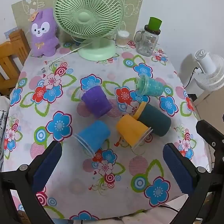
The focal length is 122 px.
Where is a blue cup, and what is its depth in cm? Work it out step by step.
Pixel: (93, 134)
Endpoints: (87, 127), (102, 144)
Span in the image = √((102 − 87)² + (144 − 127)²) = 23 px
True span ≈ 5.6 cm
Depth = focal length × true span ÷ span in the image = 122 × 5.6 ÷ 23 = 29.7 cm
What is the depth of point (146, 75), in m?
0.369
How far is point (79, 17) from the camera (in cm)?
26.6
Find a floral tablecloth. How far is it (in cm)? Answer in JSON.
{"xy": [75, 183], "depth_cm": 26.9}
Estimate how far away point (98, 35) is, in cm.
35.0
